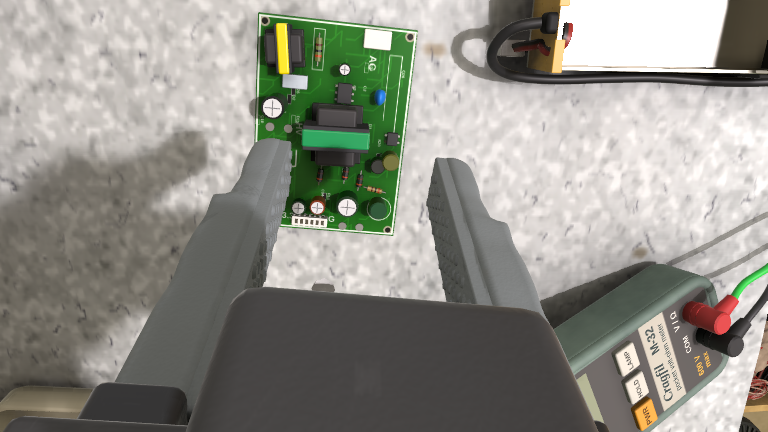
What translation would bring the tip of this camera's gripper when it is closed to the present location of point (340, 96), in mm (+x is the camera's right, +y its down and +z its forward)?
(-12, -40, 72)

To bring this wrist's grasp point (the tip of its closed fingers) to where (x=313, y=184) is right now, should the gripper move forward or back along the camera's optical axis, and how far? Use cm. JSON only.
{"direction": "forward", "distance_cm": 8.8}

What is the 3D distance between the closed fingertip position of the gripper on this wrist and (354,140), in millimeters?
68

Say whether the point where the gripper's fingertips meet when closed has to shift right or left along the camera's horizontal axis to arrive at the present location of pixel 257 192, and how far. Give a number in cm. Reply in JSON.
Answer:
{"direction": "left", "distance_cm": 2.4}

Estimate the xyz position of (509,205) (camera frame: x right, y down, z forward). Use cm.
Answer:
(6.3, -0.5, 26.7)

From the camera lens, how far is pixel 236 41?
235mm

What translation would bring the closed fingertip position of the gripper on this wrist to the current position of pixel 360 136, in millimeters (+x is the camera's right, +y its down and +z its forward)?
(-3, -21, 65)

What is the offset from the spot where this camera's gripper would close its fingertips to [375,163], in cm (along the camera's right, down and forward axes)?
(0.3, -1.1, 7.9)

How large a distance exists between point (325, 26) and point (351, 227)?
0.310ft

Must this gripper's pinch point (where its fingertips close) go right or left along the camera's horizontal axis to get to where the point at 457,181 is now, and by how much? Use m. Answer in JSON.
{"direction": "right", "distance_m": 0.028}

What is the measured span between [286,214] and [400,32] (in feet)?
0.329

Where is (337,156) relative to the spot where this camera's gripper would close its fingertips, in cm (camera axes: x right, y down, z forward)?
(-1.4, -1.3, 7.1)

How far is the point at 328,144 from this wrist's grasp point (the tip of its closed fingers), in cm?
6.9

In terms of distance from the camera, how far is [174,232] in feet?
0.859

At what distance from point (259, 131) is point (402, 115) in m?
0.067

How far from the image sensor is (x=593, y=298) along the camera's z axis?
0.286 meters

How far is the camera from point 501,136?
25.5cm

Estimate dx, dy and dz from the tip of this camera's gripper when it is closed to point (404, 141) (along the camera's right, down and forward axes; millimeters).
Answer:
(17, -22, 84)

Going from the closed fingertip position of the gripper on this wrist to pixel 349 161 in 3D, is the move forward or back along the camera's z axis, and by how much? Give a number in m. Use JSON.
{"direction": "forward", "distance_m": 0.072}

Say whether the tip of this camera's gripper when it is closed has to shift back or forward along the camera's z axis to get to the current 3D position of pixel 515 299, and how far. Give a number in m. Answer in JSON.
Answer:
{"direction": "back", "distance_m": 0.062}
